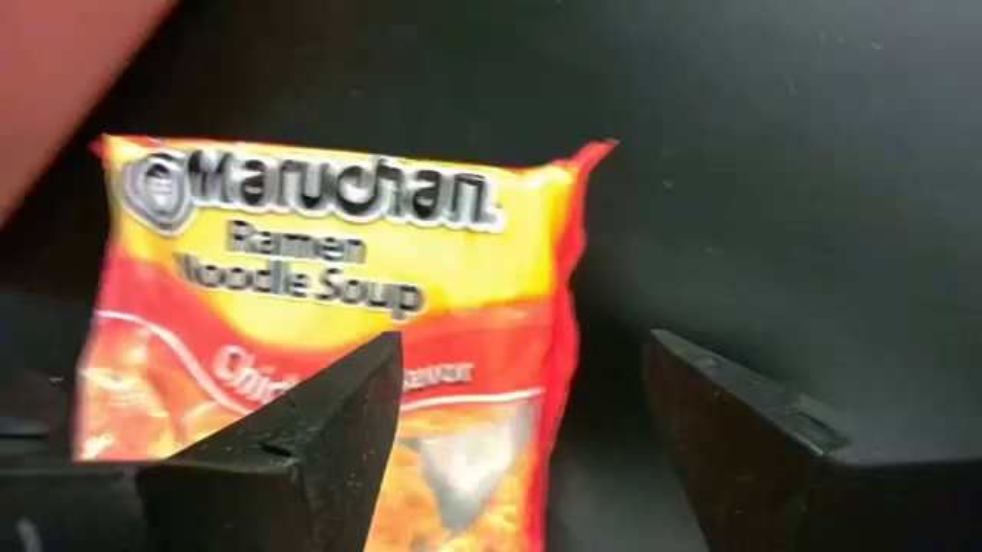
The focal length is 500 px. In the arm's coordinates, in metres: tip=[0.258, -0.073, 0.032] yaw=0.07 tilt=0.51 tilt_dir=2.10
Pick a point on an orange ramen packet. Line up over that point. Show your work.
Orange ramen packet: at (292, 250)
Spot straight below the gripper: (538, 358)
Gap right in the image ~ -0.058 m
Gap up in the image ~ 0.025 m
Image right, in the arm's axes = (cos(yaw), sin(yaw)) = (cos(0.07), sin(0.07)) = (0.998, 0.070)
Image up, in the arm's axes = (-sin(yaw), cos(yaw)) = (-0.070, 0.998)
Move = gap right * image right + gap up * image up = -0.058 * (0.998, 0.070) + 0.025 * (-0.070, 0.998) = (-0.060, 0.021) m
Target = tip + move = (0.258, -0.073) + (-0.060, 0.021) = (0.198, -0.052) m
Distance to move = sqrt((-0.060)**2 + 0.021**2) = 0.064 m
Lined up to begin with (within 0.02 m)? 0.064 >= 0.02, so no
